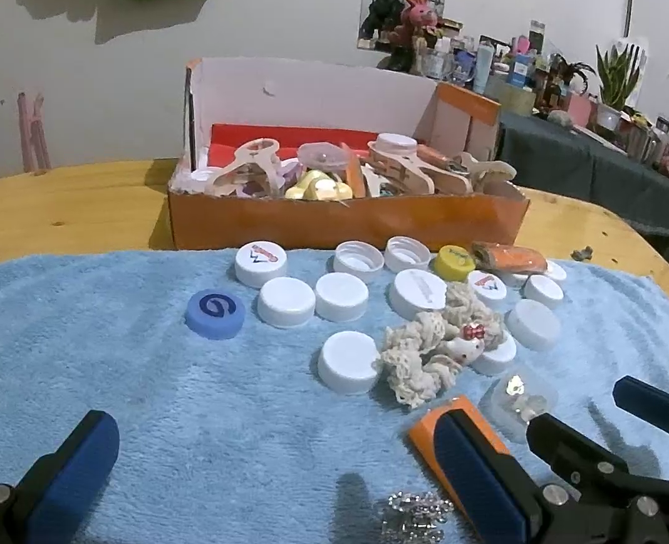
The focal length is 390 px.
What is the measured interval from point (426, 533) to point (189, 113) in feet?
1.082

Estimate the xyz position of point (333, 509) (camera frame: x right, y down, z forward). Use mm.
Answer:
(3, 90, 127)

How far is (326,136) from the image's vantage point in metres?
0.427

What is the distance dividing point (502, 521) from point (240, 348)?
0.148m

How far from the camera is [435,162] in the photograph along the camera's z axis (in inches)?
13.67

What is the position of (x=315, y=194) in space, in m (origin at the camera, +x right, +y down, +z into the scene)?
(-0.011, -0.050, 0.244)

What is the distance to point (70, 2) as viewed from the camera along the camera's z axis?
75.7cm

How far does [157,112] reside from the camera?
1072 mm

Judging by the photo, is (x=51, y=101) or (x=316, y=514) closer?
(x=316, y=514)

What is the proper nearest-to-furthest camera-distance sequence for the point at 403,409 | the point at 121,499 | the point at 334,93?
the point at 121,499 < the point at 403,409 < the point at 334,93

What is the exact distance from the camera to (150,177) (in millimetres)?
350

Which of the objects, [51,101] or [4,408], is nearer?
[4,408]

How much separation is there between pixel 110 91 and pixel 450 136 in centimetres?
109.9

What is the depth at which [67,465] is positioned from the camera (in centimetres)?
6.2

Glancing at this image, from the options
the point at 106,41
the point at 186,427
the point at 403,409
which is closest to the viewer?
the point at 186,427

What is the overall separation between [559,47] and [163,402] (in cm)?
172.6

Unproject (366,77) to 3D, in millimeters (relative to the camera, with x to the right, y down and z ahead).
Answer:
(42, -220, 397)

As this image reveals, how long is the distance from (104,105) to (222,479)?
4.181 feet

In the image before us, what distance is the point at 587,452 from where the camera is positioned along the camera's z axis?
11.2cm

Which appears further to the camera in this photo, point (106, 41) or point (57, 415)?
point (106, 41)

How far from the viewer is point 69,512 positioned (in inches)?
2.24

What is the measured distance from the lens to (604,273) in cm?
31.6

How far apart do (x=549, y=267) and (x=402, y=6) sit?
1180 millimetres
